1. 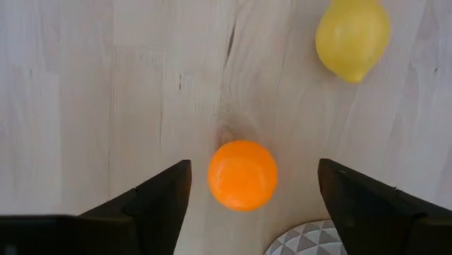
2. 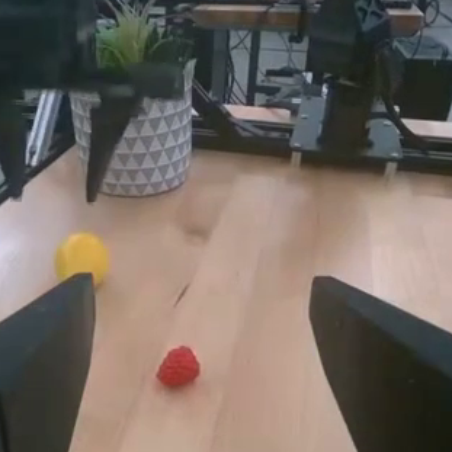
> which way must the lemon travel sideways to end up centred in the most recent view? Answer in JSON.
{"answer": "right"}
